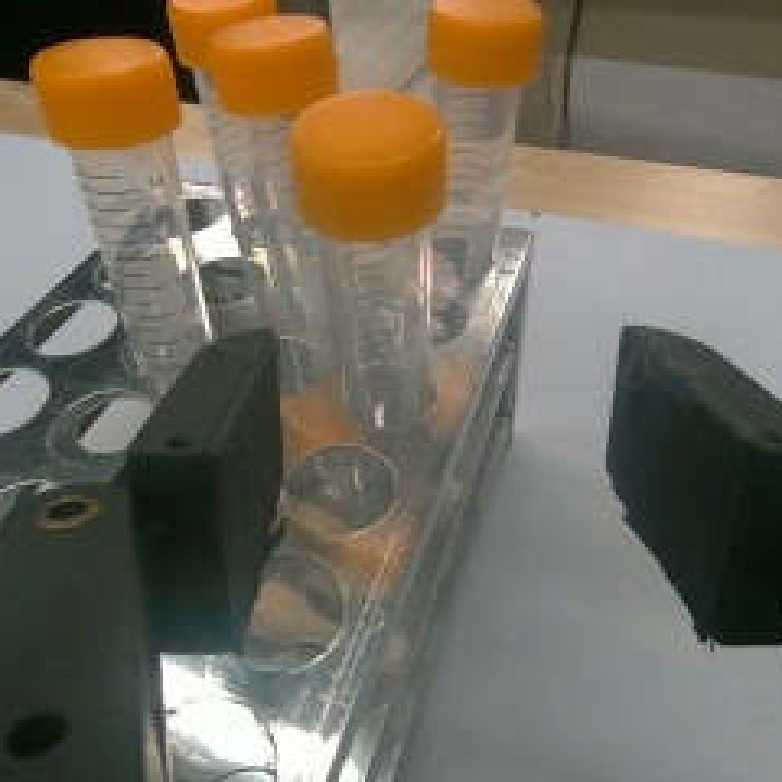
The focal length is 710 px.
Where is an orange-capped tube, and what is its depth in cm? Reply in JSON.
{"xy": [369, 135], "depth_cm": 9.0}
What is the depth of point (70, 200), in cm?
33.7
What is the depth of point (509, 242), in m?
0.172
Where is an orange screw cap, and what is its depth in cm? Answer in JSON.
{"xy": [275, 50], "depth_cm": 11.2}
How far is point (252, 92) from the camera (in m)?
0.115
